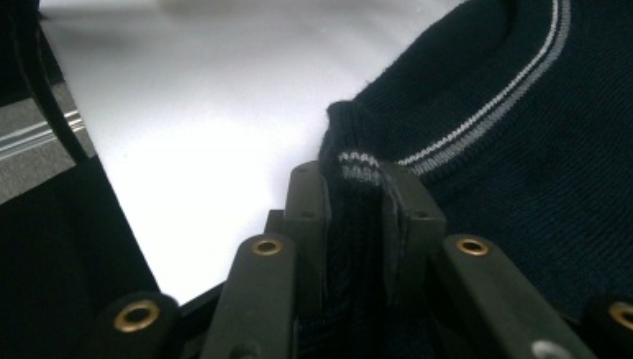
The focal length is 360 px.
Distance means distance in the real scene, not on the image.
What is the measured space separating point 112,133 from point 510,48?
16.6 cm

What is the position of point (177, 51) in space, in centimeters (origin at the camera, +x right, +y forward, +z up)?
(-6.3, 16.4, 5.9)

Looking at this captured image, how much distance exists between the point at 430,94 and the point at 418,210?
8.1 cm

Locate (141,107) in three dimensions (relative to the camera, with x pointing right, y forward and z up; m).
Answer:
(-0.070, 0.143, 0.029)

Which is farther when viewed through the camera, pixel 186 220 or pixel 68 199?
pixel 68 199

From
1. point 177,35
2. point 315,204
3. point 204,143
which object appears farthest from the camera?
point 177,35

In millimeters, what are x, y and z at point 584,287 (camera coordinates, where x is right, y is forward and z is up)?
(70, 91, -28)

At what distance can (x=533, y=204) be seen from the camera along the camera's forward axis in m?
0.10

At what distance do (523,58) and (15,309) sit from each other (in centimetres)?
25.7

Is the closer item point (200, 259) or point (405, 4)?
point (200, 259)

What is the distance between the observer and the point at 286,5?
0.19 metres

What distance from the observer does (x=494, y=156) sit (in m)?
0.11

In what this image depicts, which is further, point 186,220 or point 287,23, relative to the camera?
point 287,23

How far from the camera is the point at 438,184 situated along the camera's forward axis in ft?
0.34

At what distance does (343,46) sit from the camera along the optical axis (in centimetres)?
16.9

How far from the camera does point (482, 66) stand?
0.15 meters

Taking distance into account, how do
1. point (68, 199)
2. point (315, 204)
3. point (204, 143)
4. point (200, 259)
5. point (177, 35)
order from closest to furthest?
1. point (315, 204)
2. point (200, 259)
3. point (204, 143)
4. point (177, 35)
5. point (68, 199)

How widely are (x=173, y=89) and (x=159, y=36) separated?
1.47 inches

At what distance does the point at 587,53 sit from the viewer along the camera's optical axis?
157 millimetres

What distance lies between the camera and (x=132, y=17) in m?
0.18

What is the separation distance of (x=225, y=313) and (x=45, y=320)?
0.548ft

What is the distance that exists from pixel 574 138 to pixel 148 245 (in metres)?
0.15

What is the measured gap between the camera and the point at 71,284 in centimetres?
17.8
